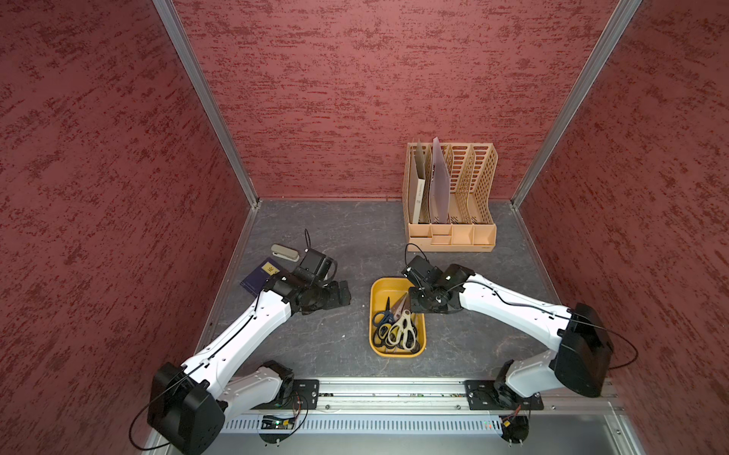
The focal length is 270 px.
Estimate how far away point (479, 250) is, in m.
1.060
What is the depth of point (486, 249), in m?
1.053
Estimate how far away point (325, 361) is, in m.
0.813
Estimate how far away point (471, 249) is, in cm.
104.5
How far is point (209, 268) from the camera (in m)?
0.950
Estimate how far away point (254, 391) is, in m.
0.554
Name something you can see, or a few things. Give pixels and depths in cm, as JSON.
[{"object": "beige paper folder", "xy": [417, 176], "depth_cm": 87.7}, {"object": "tan plastic file organizer", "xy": [451, 190], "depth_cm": 123.7}, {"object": "translucent purple document folder", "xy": [440, 208], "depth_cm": 119.1}]
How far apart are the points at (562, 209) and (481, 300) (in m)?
0.689
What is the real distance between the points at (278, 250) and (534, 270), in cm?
95.7
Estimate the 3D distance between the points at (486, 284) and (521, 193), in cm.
85.0
